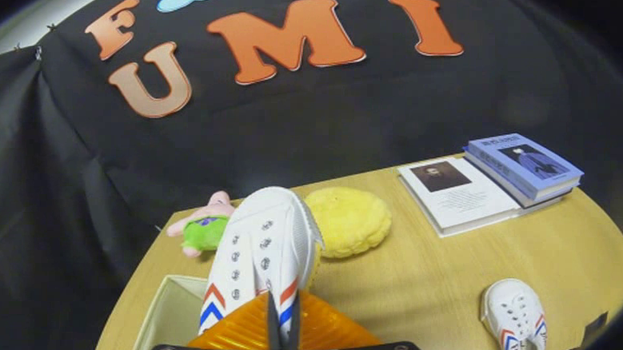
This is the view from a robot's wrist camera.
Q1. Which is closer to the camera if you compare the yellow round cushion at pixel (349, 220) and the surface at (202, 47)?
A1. The yellow round cushion at pixel (349, 220) is in front.

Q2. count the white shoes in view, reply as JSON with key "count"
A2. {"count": 2}

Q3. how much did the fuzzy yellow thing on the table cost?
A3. Can't tell its price from a photo.

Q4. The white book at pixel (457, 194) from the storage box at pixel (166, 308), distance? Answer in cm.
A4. Looks like 49.5 centimetres.

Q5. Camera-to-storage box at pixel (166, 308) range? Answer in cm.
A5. It's about 17.6 centimetres away.

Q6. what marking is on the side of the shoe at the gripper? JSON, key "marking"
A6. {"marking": "red and blue stripes"}

